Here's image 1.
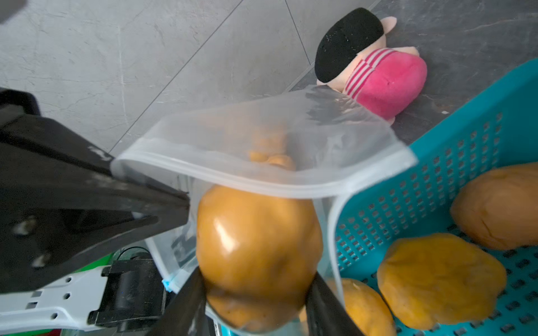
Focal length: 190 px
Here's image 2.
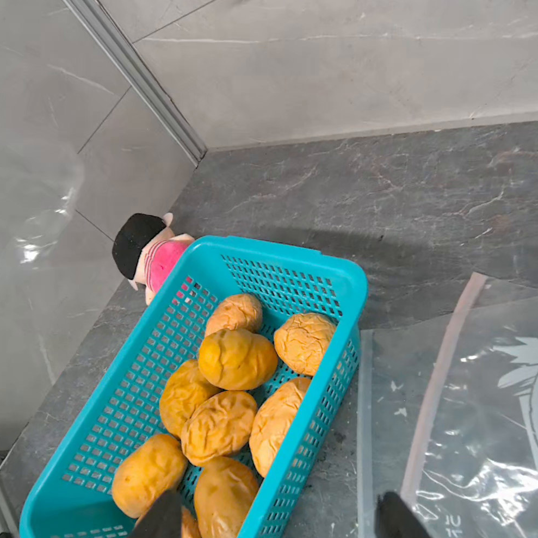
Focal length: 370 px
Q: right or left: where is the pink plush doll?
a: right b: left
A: b
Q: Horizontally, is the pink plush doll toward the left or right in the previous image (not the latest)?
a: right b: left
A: a
